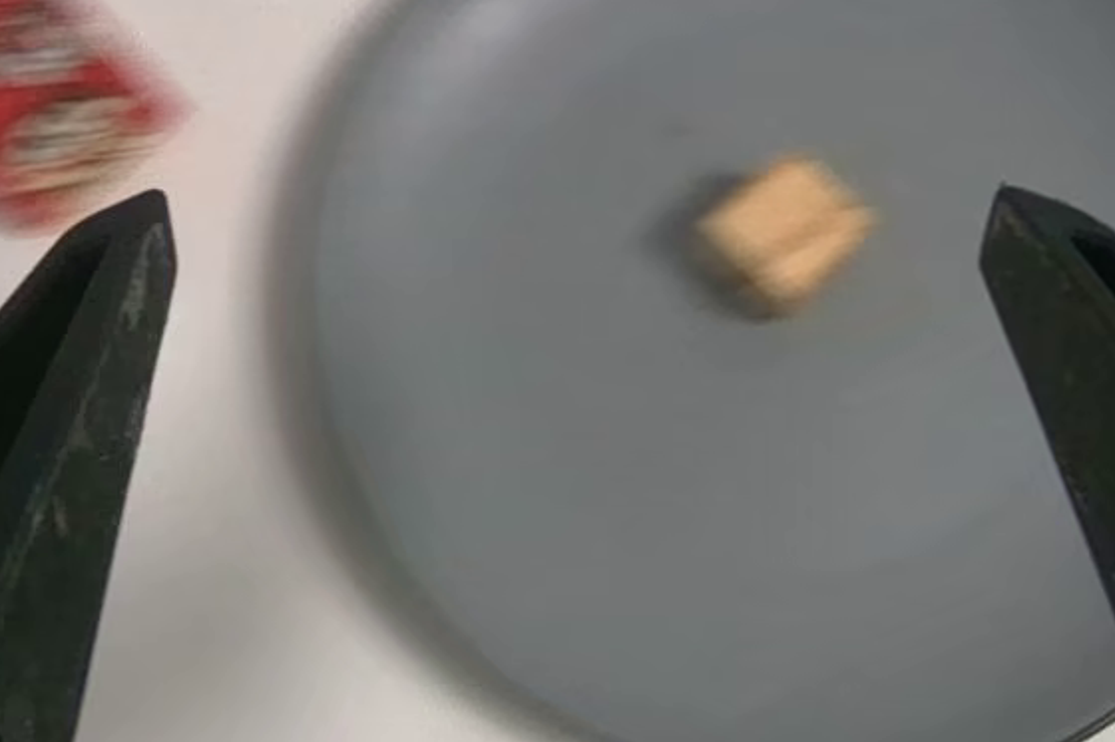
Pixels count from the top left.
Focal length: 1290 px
Input: width check, the wooden cube at [787, 227] vs 1.7 centimeters: is it wider
Return JSON.
Output: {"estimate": true}
Input: Compute the depth of the wooden cube at [787, 227] in camera coordinates. Use centimetres. Return JSON.
Output: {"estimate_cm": 28.8}
